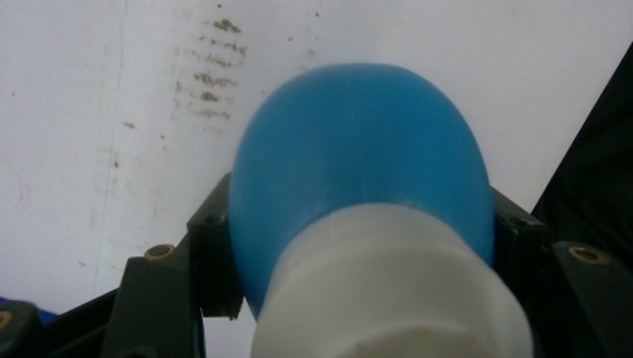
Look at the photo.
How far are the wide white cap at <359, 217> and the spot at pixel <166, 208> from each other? approximately 21.5 cm
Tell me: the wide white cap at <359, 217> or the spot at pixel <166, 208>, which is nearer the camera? the wide white cap at <359, 217>
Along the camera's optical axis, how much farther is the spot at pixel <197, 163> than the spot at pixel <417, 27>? approximately 3.1 cm
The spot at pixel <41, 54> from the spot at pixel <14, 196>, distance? approximately 11.0 cm
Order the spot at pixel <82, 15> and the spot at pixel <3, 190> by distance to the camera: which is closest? the spot at pixel <82, 15>
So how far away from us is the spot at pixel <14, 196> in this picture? approximately 24.0 cm
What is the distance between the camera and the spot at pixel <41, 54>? approximately 20.8 cm
